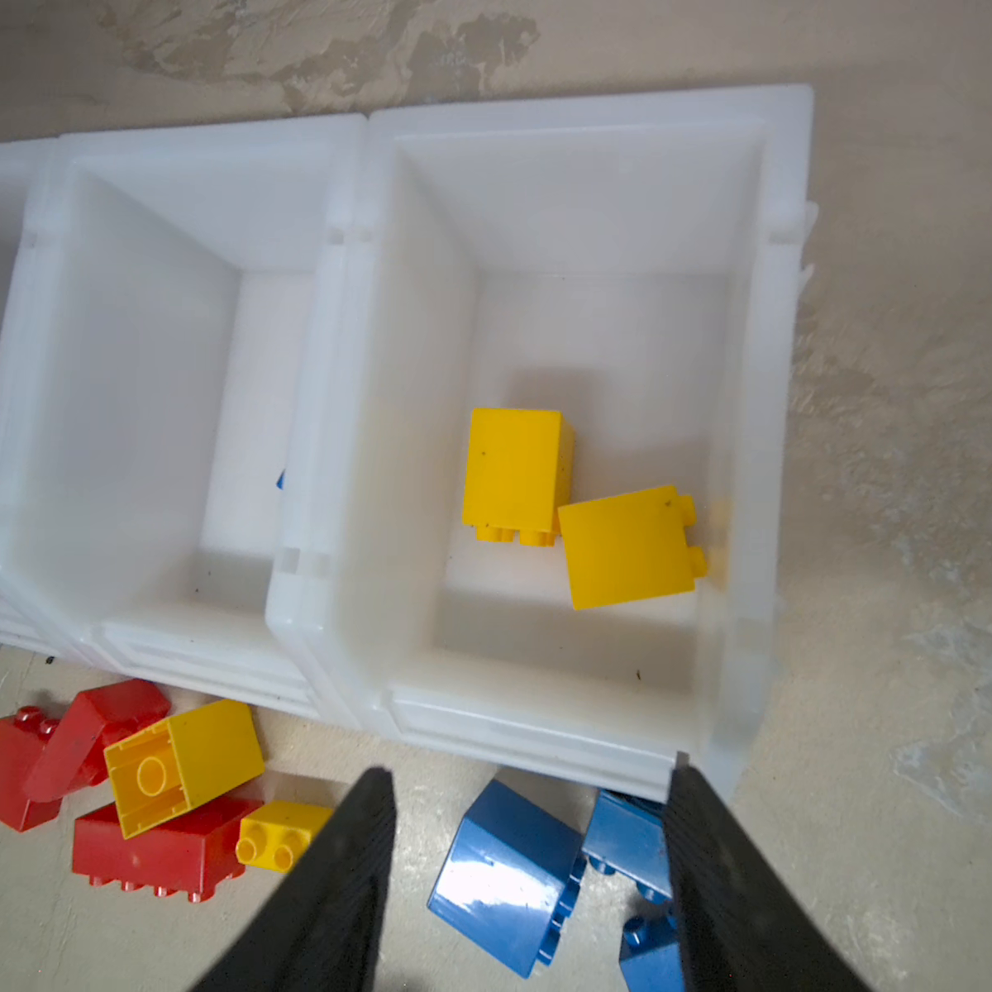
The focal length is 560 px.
<question>Which side should I shove the yellow lego located at (195, 755) from, left or right, so it slides out of the frame across the closer side edge?</question>
<answer>right</answer>
<question>If someone pokes the right side of the yellow brick located at (631, 555) from the camera's perspective, does it slide farther or closer with respect to the yellow lego located at (195, 755)?</question>
<answer>closer</answer>
